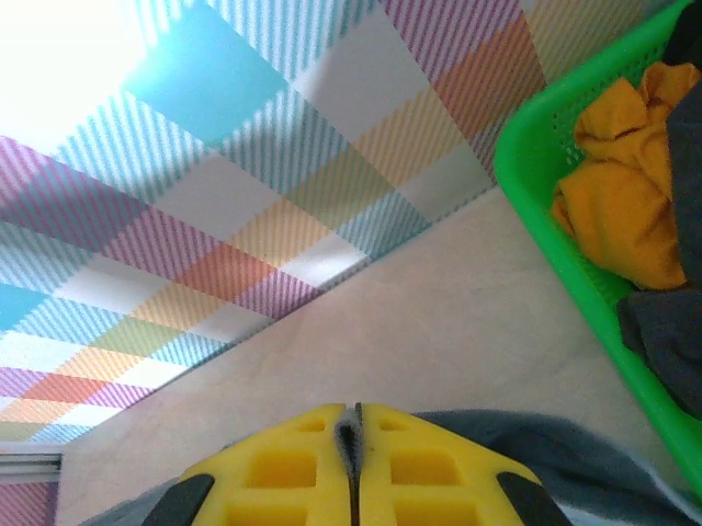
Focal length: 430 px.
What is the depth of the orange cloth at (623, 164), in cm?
35.8
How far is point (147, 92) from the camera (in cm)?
31.2
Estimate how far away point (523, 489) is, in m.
0.058
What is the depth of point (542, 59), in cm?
38.2
